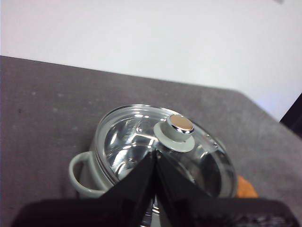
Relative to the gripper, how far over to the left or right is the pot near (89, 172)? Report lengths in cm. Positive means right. -9.1
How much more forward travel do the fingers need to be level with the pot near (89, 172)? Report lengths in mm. 138
